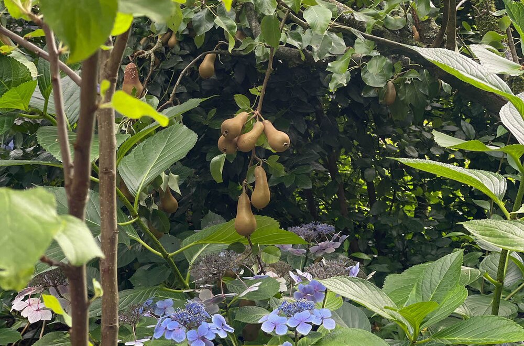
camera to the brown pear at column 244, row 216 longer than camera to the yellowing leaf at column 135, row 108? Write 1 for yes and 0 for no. 1
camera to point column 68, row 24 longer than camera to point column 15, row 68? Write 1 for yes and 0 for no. 0
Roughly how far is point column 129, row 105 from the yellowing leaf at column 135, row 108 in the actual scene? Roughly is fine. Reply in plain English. Roughly 9 mm.
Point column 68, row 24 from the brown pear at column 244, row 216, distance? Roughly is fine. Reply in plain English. Around 999 mm, point to point.
